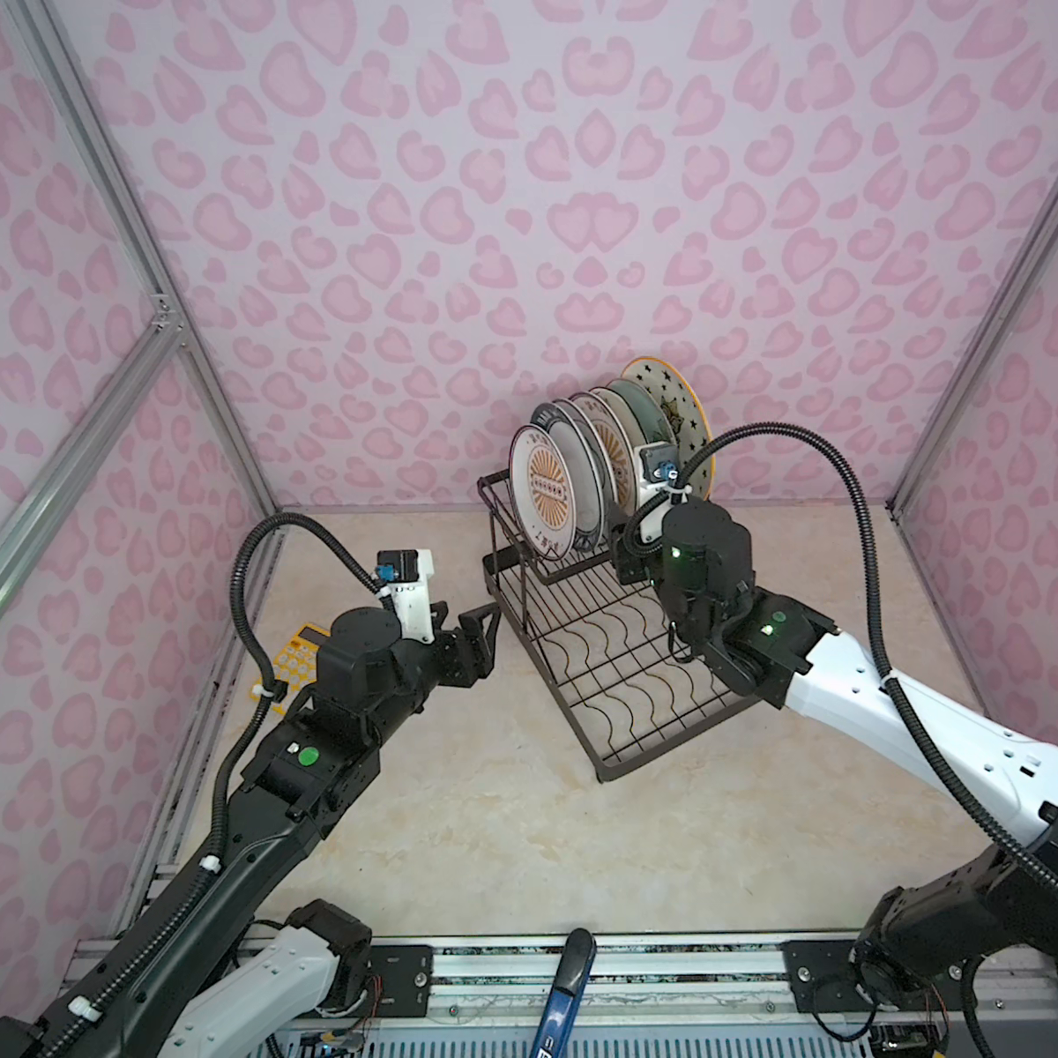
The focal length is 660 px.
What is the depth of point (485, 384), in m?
1.072
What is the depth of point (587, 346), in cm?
102.9
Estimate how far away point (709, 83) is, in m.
0.776
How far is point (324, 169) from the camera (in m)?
0.840
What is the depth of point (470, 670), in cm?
64.2
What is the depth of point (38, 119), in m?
0.727
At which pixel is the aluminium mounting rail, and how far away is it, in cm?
(645, 994), 74.3 cm
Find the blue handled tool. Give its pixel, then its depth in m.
(579, 950), 0.718 m
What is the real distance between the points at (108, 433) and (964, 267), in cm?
114.2
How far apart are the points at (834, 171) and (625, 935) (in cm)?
98.3
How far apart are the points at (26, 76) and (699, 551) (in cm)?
87.2
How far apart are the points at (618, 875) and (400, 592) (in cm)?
47.5
